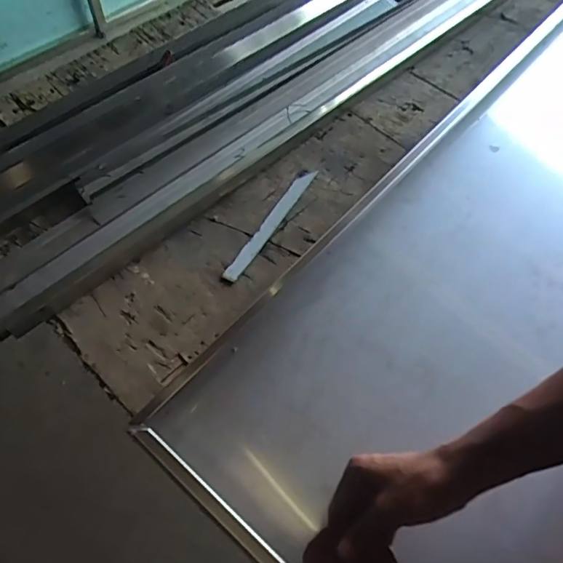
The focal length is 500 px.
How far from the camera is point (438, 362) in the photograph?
1.903 feet

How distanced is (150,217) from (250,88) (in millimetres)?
267

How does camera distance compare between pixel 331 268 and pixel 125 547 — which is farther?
pixel 125 547

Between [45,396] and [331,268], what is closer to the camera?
[331,268]

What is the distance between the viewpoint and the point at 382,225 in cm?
66.5

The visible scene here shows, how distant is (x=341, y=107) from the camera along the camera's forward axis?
799mm

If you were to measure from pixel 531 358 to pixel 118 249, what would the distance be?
0.520 metres

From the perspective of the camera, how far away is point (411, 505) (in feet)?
1.385

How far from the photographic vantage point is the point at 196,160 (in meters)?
0.717

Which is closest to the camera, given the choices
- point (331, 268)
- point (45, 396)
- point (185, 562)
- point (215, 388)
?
point (215, 388)

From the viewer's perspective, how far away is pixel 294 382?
0.574 metres

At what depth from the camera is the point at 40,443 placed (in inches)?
55.15

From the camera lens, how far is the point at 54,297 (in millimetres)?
598

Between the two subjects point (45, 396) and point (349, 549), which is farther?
point (45, 396)

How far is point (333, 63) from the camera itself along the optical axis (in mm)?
814

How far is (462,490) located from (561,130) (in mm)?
979

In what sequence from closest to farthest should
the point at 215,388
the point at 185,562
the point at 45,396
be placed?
1. the point at 215,388
2. the point at 185,562
3. the point at 45,396

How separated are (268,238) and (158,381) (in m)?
0.239

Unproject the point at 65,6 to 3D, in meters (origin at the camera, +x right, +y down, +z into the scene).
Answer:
(-0.873, -1.114, 2.023)

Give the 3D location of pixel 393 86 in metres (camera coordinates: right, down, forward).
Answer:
(0.184, -0.321, 0.823)

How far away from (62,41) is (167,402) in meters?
2.094

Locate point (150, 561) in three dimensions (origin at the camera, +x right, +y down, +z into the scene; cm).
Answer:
(-30.0, 64.4, 114.9)

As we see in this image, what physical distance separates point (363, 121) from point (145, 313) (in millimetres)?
451
